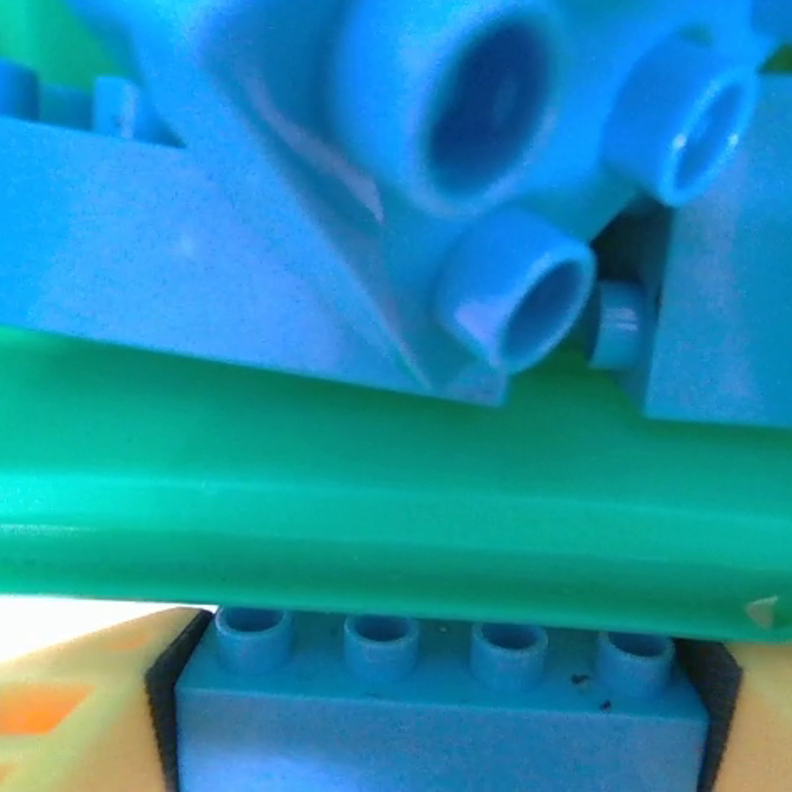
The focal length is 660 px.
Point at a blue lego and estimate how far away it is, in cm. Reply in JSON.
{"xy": [293, 700], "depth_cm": 7.7}
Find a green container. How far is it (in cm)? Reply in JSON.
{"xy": [87, 470], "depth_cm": 5.6}
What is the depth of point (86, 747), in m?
0.059
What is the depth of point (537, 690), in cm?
7.9
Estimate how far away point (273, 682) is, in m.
0.078
